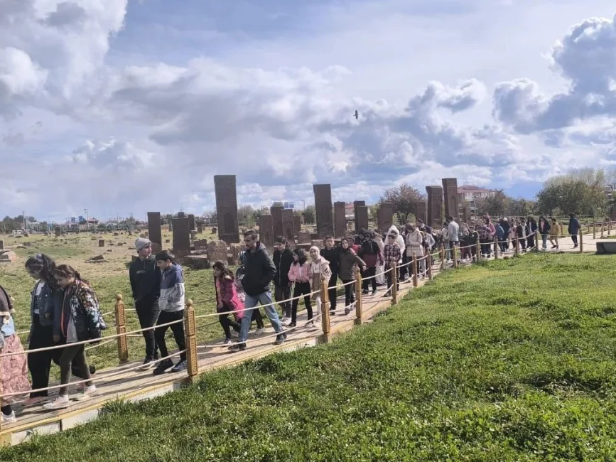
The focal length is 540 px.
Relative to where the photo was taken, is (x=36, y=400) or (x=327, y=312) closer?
(x=36, y=400)

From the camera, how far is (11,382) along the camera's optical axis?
5097 millimetres

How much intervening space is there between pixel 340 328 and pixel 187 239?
51.0ft

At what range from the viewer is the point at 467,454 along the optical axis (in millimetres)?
3920

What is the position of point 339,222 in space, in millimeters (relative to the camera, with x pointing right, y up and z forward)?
(1758, 496, 30430)

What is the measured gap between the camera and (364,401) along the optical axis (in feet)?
16.8

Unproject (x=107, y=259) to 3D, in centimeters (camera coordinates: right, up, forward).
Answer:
(-1104, -155, 3006)

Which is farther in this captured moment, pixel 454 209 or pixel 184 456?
pixel 454 209

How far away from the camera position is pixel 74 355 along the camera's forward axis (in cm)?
567

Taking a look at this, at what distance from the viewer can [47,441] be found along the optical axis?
15.9 ft

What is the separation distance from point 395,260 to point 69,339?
746cm

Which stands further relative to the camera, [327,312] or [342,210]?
[342,210]

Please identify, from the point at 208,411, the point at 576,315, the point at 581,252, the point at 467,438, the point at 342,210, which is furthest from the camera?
the point at 342,210

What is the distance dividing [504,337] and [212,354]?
12.9ft

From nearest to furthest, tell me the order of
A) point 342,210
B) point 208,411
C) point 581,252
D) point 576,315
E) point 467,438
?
point 467,438 < point 208,411 < point 576,315 < point 581,252 < point 342,210

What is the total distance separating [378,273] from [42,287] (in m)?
7.70

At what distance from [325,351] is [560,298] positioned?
14.5 ft

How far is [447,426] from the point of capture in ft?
14.4

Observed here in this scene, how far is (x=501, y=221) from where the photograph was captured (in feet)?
62.6

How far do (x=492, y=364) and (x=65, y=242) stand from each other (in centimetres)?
4394

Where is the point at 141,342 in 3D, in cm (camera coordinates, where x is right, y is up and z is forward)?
(-298, -200, 972)

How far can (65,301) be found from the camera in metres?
5.70

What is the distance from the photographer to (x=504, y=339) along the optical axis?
6.81 m
